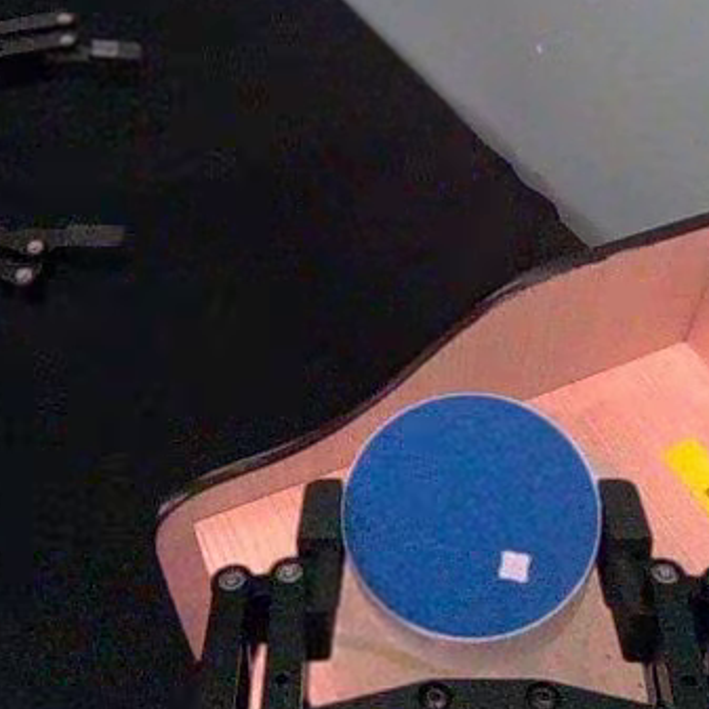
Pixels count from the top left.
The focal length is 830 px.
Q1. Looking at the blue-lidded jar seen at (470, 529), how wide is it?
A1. The blue-lidded jar seen at (470, 529): about 4.6 centimeters.

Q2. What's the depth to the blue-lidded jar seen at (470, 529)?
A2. It's about 14.9 centimeters away.

